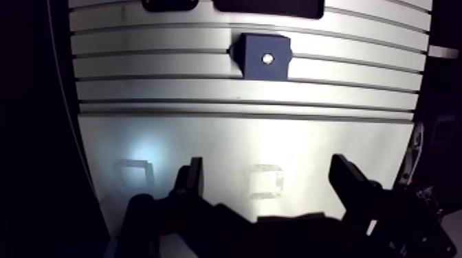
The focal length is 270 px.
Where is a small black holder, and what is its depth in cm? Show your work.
Pixel: (260, 52)
Opposite edges: (259, 80), (261, 34)
Apparent span = √((261 − 259)² + (80 − 34)²) = 46 px
True span ≈ 7.5 cm
Depth = focal length × true span / apparent span = 270 × 7.5 / 46 = 44.0 cm
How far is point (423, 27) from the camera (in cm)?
43.5
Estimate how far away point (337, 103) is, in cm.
52.1
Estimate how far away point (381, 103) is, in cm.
51.9
